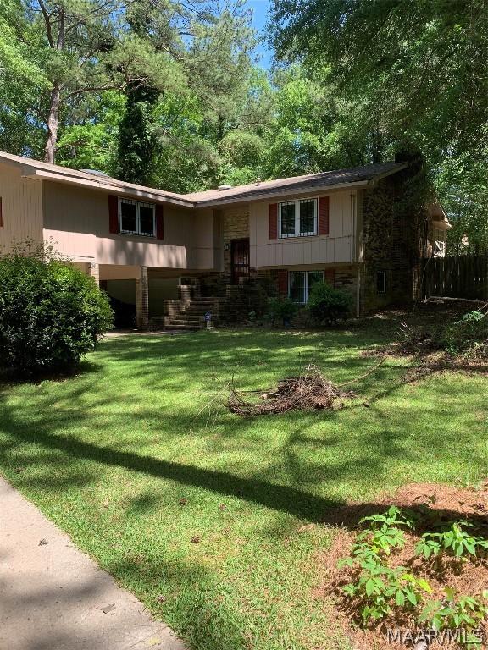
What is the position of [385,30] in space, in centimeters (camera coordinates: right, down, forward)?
(336, -699, 1147)

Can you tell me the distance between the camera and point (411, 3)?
33.3 feet

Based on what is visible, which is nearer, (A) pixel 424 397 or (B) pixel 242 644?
(B) pixel 242 644

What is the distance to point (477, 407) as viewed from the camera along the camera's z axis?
5.57 metres

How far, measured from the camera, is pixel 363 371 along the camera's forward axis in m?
7.51

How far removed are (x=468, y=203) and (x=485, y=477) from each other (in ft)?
72.0

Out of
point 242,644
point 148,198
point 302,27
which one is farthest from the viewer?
point 148,198

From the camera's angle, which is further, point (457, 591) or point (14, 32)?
point (14, 32)

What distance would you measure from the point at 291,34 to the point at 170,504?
39.8ft

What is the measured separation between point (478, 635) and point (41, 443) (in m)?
4.17

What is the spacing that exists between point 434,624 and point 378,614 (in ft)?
0.78

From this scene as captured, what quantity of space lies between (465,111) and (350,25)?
3.33 meters

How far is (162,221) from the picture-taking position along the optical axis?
1798 cm

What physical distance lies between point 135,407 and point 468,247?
27914 millimetres

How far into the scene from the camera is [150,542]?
2.96m

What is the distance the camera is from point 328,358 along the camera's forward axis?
880 centimetres

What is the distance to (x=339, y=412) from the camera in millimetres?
5531

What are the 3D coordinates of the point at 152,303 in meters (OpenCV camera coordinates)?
(-4.26, -1.01, 22.66)

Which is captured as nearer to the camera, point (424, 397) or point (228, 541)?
point (228, 541)

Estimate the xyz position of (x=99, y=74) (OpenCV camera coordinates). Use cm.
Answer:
(-678, -1175, 2273)

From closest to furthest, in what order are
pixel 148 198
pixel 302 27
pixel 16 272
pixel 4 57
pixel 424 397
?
pixel 424 397 < pixel 16 272 < pixel 302 27 < pixel 148 198 < pixel 4 57

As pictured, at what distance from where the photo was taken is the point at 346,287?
655 inches

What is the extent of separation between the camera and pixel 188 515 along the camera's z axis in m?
3.28
